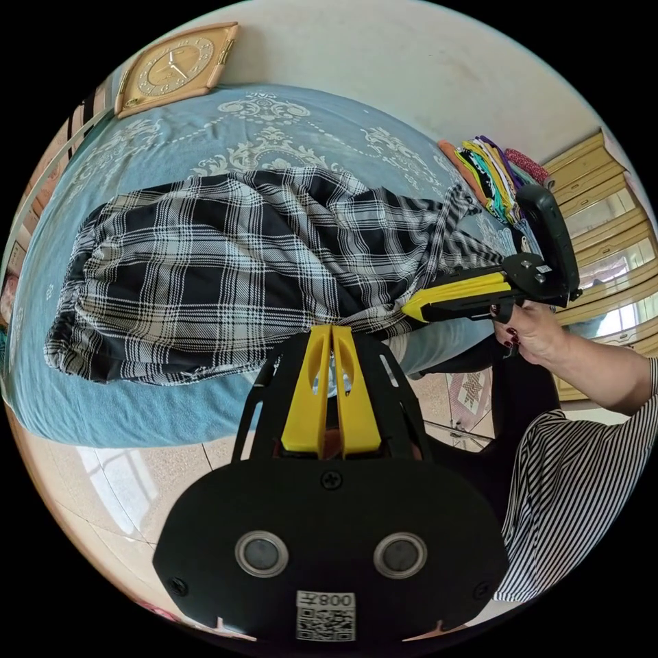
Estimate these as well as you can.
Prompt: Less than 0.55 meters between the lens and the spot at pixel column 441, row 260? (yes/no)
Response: Yes

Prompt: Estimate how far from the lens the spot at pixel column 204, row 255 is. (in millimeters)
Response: 197 millimeters

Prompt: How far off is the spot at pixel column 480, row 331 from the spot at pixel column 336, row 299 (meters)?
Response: 0.431 meters

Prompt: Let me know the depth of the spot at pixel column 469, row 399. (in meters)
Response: 1.360 meters

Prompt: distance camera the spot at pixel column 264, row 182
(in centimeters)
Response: 23.9 centimeters

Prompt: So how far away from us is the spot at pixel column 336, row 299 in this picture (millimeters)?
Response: 250 millimeters

